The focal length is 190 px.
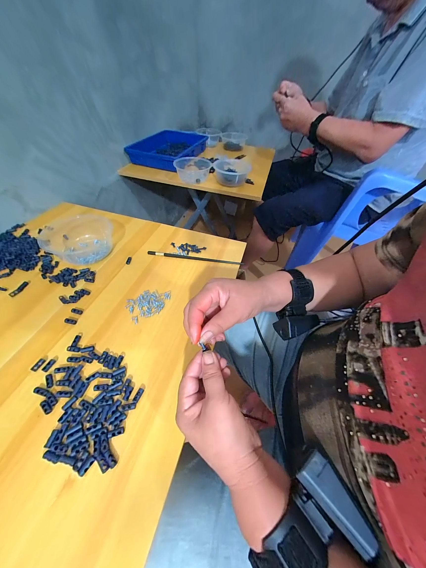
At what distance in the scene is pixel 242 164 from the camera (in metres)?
0.753

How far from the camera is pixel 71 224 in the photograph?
1.596ft

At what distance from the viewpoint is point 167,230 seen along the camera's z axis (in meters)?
0.521

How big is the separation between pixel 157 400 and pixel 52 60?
847 millimetres

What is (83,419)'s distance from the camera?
0.246m

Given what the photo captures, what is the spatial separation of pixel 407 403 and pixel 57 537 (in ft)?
1.140

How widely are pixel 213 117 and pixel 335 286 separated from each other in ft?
5.100

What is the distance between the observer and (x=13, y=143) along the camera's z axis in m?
0.450

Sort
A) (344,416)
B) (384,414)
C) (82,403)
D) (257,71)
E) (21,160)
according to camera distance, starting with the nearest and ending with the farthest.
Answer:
(384,414)
(344,416)
(82,403)
(21,160)
(257,71)

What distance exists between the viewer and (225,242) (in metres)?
0.509

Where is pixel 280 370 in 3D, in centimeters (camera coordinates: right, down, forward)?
(13.2, 16.9, 37.4)

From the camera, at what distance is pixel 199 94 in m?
1.052

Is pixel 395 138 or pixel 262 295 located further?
pixel 395 138

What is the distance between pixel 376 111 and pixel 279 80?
94.7 centimetres

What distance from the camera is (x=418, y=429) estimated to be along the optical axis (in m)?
0.132

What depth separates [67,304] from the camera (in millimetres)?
353

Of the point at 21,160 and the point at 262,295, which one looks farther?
the point at 21,160

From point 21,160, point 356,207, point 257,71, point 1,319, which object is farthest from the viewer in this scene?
point 257,71

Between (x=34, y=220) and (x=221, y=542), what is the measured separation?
72.2 cm

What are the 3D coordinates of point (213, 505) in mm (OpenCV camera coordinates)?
(1, 285, 245)

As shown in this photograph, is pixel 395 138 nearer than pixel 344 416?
No

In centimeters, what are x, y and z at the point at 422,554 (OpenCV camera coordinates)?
(12.9, 16.6, 11.7)

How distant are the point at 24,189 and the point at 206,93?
1.103 meters
